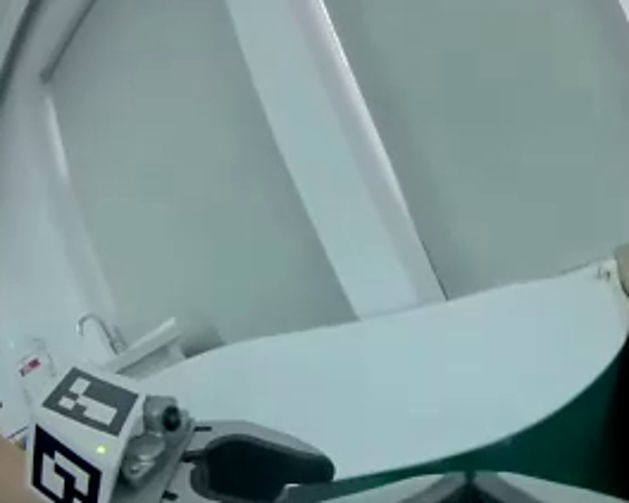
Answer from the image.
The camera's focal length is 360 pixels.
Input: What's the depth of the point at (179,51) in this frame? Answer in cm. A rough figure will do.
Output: 142
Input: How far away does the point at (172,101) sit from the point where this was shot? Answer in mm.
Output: 1479
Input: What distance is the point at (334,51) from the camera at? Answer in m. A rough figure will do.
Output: 1.04
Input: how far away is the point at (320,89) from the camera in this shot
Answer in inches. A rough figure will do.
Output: 37
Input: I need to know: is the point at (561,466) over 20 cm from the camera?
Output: yes
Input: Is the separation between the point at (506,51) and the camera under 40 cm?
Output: no
